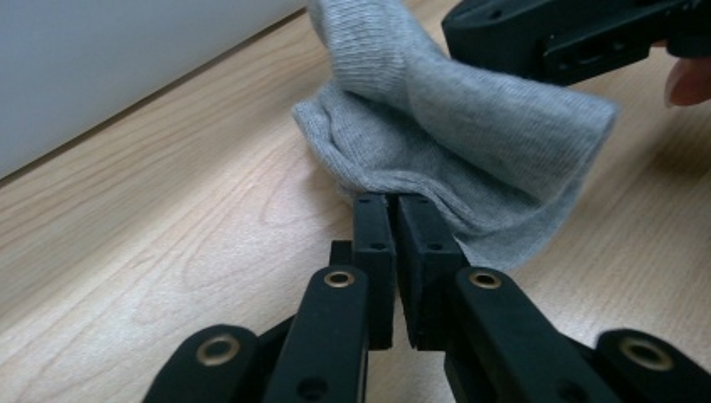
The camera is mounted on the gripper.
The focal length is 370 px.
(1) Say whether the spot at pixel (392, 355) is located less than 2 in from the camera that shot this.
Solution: No.
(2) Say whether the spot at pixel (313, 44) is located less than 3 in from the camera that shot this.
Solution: No.
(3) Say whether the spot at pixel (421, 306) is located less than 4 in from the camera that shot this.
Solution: Yes.
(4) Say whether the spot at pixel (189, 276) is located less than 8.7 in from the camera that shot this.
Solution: Yes.
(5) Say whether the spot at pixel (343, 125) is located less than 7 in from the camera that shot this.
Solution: Yes.
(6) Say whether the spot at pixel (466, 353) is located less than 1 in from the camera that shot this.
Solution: No.
